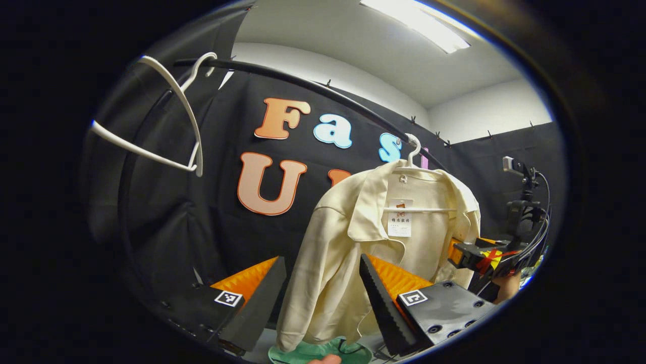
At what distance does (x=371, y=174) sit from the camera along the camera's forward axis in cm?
28.9

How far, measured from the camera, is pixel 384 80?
5.554 feet

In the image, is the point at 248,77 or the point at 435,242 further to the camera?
the point at 248,77

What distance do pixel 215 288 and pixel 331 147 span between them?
83.6 cm

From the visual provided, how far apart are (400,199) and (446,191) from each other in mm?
118

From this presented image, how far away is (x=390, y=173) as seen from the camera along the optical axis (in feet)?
0.961

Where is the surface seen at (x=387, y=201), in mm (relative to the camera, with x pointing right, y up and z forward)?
(127, -39, 298)

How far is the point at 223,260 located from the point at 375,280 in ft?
2.847

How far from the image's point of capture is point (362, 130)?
91.7 centimetres

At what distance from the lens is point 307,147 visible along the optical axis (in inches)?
31.41

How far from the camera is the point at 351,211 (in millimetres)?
277

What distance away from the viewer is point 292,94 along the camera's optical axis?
82.8 centimetres

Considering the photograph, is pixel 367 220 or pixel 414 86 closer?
pixel 367 220

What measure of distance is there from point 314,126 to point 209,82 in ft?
2.322

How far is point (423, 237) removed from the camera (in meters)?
0.260

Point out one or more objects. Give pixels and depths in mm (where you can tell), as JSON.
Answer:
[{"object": "black rail", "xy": [313, 86], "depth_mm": 207}, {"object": "white hanger", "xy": [416, 151]}]

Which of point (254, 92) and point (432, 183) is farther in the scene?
point (254, 92)

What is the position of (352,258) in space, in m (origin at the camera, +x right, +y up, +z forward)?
(0.049, -0.141, 0.241)
